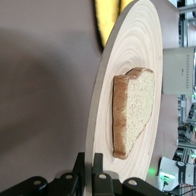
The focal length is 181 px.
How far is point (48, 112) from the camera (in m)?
0.318
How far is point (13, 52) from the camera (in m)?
0.257
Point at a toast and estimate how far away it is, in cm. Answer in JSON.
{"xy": [135, 109], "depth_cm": 25.2}
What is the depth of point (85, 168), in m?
0.141
